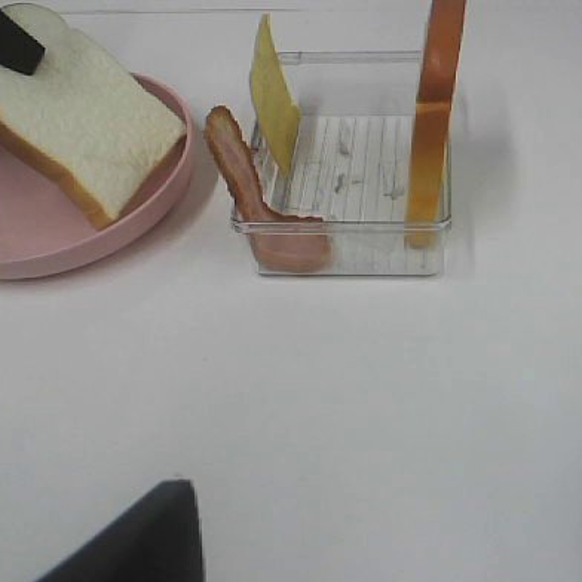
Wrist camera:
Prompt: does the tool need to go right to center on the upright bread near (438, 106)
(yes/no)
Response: Yes

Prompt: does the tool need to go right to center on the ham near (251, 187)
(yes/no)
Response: No

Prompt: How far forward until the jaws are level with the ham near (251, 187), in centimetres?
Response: Around 34.0 centimetres

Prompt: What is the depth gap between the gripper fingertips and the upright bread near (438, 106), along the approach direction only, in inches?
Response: Around 12.6 inches

